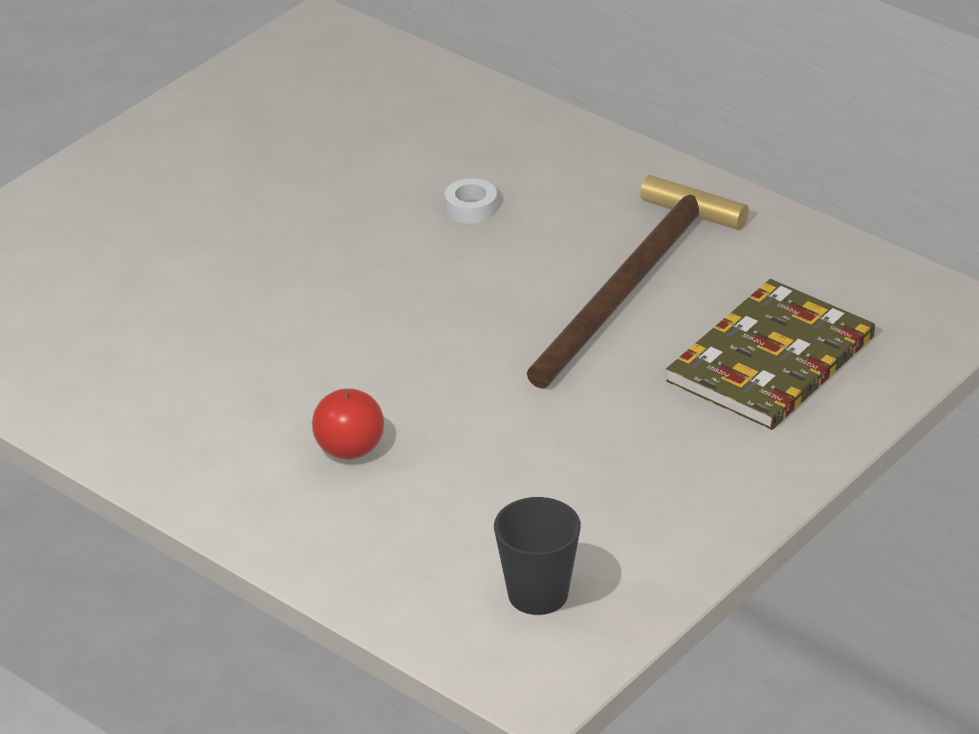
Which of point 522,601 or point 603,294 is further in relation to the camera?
point 603,294

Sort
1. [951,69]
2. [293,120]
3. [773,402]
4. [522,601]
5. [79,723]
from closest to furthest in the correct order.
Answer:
1. [522,601]
2. [773,402]
3. [951,69]
4. [293,120]
5. [79,723]

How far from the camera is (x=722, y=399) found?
276.3cm

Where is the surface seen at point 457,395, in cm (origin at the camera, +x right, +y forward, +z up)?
(-3.0, 278.6, -2.7)

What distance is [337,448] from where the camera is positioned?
2.69 m

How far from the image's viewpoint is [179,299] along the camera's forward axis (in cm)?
291.1

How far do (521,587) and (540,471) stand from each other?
19.5 centimetres

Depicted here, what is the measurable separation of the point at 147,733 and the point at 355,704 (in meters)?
0.24

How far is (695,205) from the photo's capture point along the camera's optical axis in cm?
298.3

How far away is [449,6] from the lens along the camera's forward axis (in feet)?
11.11

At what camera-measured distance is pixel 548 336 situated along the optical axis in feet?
9.36

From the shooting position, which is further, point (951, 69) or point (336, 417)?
point (951, 69)

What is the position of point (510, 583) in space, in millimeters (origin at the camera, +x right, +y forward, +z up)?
(18, 2536, -186)

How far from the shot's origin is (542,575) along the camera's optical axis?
2.51 meters

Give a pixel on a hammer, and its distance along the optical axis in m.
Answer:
[637, 267], 2.900 m

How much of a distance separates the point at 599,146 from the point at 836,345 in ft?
1.39

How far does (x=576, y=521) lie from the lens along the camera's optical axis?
99.41 inches

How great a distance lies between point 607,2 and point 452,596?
893mm

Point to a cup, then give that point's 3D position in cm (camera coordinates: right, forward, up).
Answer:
[537,552], at (4.1, 249.2, -15.7)
